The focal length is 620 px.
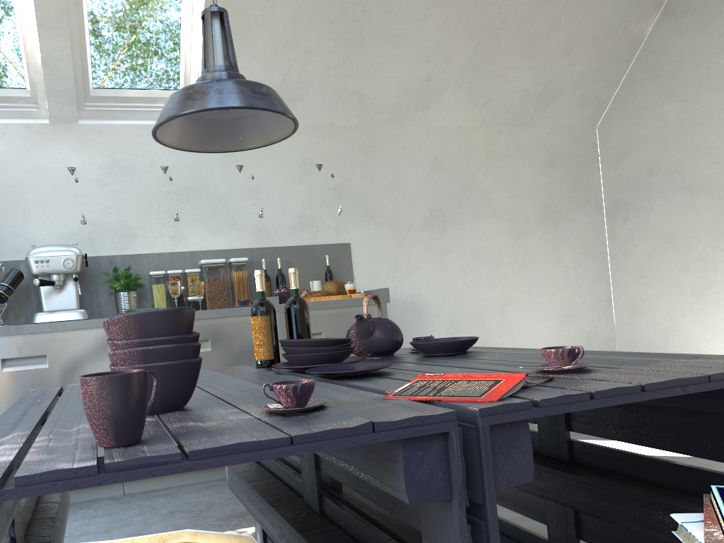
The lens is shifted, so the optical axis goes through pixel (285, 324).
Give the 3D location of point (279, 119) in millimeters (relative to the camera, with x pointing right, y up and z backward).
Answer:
(-12, 629, -1896)

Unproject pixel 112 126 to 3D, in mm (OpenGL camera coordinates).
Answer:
(-1146, 1330, -4152)

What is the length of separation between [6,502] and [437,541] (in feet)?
2.25

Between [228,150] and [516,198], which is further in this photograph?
[516,198]

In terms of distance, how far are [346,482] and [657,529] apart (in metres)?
0.76

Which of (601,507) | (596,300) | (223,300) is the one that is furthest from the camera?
(596,300)

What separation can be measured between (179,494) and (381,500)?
8.22ft

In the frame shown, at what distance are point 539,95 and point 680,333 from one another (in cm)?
214

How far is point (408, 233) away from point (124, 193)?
2129 mm

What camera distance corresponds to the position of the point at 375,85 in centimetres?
447

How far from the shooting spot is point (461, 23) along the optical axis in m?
4.30

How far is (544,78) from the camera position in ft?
15.8

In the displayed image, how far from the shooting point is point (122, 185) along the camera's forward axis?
4.16 metres

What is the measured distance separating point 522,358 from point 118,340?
115cm

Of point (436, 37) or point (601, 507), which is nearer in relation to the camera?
point (601, 507)

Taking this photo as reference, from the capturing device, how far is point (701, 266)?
14.9 feet

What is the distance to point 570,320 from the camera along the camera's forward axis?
5214 millimetres

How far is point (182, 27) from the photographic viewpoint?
156 inches

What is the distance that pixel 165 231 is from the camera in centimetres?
424

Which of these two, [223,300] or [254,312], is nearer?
[254,312]

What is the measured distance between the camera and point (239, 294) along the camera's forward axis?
4249 mm

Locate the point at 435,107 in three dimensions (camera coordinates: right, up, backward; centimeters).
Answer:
(116, 166, -474)

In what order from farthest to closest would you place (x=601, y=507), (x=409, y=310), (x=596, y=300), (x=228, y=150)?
(x=596, y=300)
(x=409, y=310)
(x=228, y=150)
(x=601, y=507)
